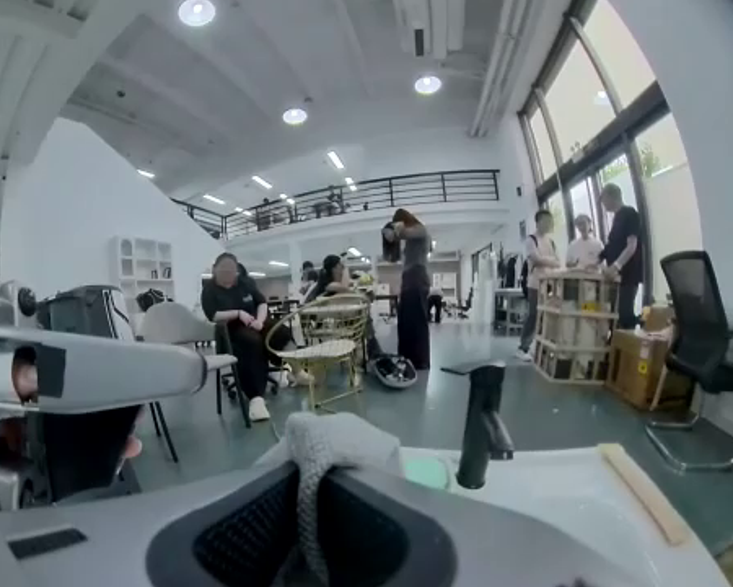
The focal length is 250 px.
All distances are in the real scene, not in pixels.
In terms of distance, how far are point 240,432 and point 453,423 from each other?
4.097 ft

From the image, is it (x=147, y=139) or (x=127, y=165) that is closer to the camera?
(x=127, y=165)

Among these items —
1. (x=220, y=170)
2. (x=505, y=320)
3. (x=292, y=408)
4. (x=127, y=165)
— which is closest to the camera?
(x=292, y=408)

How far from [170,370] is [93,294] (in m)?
2.458

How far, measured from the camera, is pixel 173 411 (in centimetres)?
128.6

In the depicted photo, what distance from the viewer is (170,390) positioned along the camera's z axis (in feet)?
0.267

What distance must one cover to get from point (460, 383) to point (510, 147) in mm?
5226

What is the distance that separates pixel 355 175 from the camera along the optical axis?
20.798 feet

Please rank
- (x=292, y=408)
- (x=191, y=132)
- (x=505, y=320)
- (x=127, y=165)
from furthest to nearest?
1. (x=191, y=132)
2. (x=505, y=320)
3. (x=127, y=165)
4. (x=292, y=408)

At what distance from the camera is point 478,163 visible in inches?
219.04

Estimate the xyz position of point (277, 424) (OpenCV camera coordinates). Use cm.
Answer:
(-51.1, 77.6, 124.9)

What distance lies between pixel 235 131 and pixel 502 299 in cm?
716.7

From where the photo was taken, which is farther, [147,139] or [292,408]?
[147,139]

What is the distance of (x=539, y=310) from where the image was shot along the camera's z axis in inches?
86.01

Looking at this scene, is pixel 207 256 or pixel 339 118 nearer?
pixel 207 256

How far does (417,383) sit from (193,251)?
4.228m

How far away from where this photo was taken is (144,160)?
5.240 m

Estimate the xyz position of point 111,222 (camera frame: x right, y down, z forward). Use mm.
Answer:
(-3277, -1156, 2220)

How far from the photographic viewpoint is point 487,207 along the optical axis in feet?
17.529

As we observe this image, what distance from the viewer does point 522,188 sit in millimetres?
4509

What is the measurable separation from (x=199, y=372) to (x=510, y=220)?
6162mm

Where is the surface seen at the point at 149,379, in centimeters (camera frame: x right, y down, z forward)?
(-9.0, 3.3, 7.3)

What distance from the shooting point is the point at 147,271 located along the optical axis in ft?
8.958
